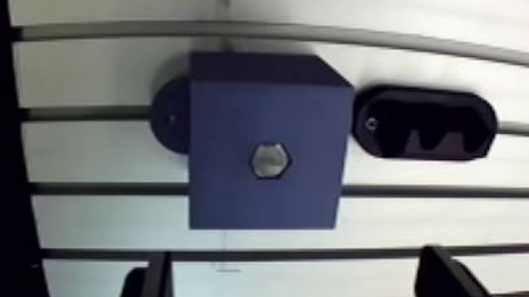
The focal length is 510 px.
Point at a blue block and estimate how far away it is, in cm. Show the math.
Pixel: (261, 162)
Endpoints: (191, 140), (346, 143)
Apparent size = sqrt((346 - 191)^2 + (143 - 140)^2) = 155 px
Real size: about 7.3 cm
Depth = focal length * real size / apparent size = 510 * 7.3 / 155 = 24.0 cm
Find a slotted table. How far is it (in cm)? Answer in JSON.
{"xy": [524, 215], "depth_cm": 34.1}
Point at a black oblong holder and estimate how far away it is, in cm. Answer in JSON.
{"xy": [423, 123], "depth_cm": 27.2}
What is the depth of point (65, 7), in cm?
26.3
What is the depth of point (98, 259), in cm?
34.5
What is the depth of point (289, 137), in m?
0.231
